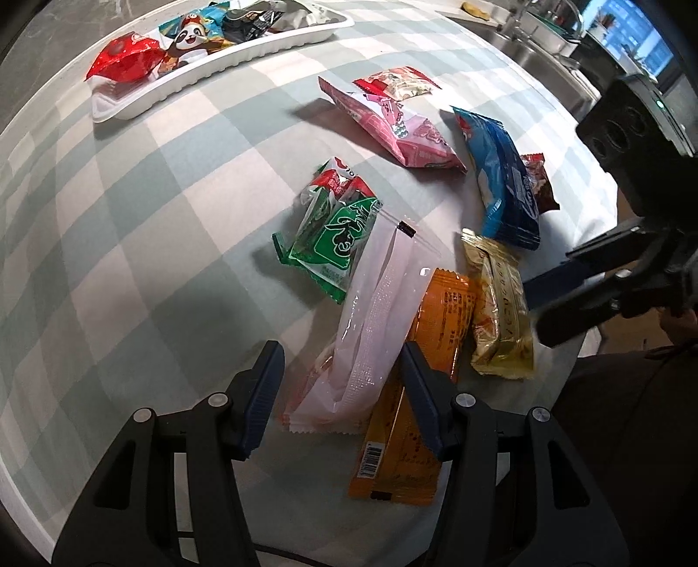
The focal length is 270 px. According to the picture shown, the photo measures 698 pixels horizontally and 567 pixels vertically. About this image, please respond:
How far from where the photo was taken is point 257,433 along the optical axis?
2.79 inches

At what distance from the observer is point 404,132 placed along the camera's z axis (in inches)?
6.10

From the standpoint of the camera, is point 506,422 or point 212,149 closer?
point 506,422

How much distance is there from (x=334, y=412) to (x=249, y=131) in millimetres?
179

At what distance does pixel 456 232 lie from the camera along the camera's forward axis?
15.9 centimetres

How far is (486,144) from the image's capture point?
0.160 m

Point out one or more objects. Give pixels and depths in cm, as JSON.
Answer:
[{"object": "pale pink pack", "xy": [371, 331], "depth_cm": 10.0}, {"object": "orange pack", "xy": [396, 438], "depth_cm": 9.7}, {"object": "green pack", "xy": [336, 235], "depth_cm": 12.2}, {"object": "white tray", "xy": [209, 70], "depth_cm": 16.1}]

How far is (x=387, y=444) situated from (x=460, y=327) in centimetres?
6.2

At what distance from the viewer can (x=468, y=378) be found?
0.127 metres

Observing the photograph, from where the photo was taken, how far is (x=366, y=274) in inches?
4.05

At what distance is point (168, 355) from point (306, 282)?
0.085 metres

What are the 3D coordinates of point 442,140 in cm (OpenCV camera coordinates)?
(6.6, -9.4, 15.4)

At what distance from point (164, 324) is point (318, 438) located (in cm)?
9.9

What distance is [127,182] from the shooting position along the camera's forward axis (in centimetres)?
13.5

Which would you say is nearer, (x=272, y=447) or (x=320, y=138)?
(x=272, y=447)

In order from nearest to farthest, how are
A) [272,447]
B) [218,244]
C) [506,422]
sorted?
[506,422]
[272,447]
[218,244]

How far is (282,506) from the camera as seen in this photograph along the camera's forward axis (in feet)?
0.330

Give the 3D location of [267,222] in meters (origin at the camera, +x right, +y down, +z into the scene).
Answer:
(-0.042, -0.032, 0.142)
